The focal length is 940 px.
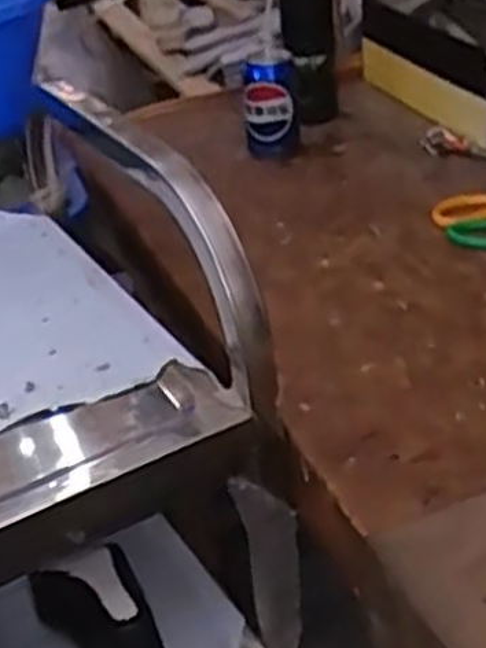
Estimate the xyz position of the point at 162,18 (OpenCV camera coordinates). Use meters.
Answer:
(-0.134, -0.515, 1.630)

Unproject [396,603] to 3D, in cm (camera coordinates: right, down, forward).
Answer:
(9.7, 17.6, 57.8)

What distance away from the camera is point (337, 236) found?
94.4cm

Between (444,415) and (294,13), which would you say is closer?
(444,415)

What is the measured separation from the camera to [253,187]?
1057 millimetres

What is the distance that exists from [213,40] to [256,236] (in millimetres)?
646

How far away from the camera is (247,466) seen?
706 millimetres

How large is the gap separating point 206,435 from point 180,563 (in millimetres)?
288

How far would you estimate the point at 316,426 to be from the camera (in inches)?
27.60

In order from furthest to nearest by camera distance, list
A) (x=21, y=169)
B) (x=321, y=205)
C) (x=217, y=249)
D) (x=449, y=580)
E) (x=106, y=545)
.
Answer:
(x=21, y=169) > (x=321, y=205) > (x=106, y=545) > (x=217, y=249) > (x=449, y=580)

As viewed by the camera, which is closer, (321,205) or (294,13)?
(321,205)

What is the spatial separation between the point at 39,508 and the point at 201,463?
0.114 metres

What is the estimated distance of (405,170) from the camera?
1068mm

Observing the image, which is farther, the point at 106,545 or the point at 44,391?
the point at 106,545

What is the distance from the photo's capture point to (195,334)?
42.93 inches

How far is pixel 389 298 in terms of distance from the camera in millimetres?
843

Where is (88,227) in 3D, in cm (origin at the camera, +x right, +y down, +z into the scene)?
(-17.9, -11.2, 110.8)

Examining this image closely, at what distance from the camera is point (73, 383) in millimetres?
725

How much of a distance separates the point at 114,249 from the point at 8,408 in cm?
47.7

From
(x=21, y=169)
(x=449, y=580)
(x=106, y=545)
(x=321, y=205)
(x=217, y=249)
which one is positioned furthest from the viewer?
(x=21, y=169)

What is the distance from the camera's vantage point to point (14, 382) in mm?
731

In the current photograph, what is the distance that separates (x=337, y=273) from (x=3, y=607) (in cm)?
42.6

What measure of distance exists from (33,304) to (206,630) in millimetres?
331
